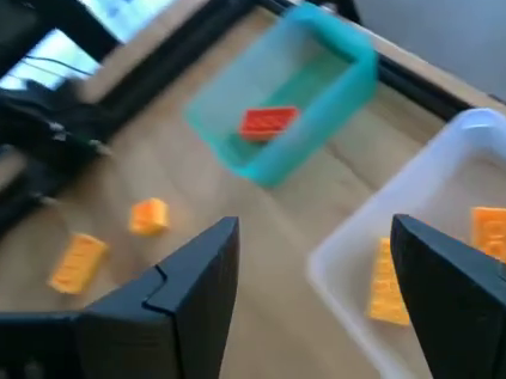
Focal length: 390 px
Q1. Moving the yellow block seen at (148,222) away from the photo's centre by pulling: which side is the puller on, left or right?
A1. Left

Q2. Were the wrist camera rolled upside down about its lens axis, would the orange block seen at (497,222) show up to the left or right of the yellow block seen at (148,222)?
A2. Left

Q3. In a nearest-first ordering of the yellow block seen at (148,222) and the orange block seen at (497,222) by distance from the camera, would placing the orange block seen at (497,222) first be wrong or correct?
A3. Correct

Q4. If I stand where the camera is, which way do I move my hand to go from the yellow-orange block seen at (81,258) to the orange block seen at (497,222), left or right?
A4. Right

